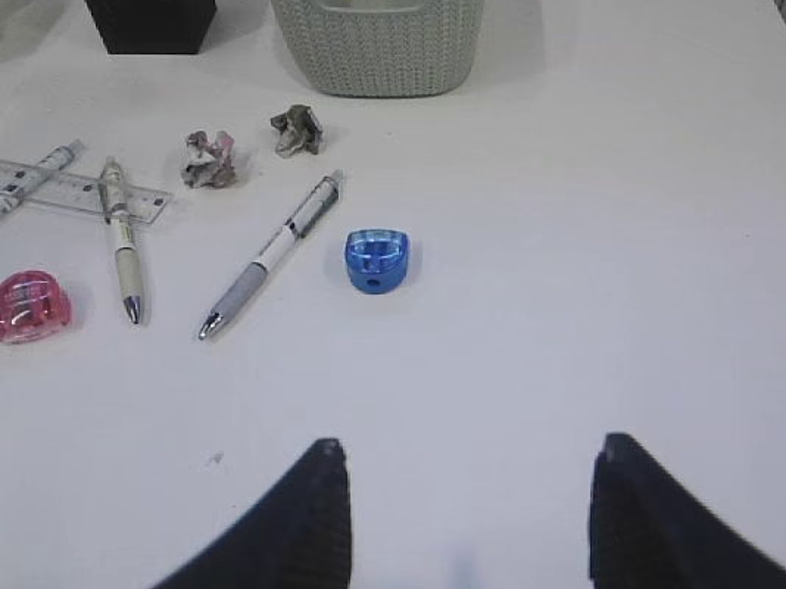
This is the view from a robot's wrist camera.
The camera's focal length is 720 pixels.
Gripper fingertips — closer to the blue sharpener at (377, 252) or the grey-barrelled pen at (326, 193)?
The blue sharpener.
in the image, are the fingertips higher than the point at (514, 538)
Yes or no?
Yes.
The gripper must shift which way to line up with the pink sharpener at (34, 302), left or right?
Left.
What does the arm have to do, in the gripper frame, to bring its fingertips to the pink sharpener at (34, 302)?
0.233 m left, 0.092 m down, 0.273 m forward.
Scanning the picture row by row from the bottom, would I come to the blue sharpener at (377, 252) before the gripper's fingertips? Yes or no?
No.
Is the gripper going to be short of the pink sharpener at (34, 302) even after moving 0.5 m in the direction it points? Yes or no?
No.
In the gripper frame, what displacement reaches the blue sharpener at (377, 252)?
0.047 m left, 0.075 m down, 0.301 m forward.
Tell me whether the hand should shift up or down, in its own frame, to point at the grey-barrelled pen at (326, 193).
Down.
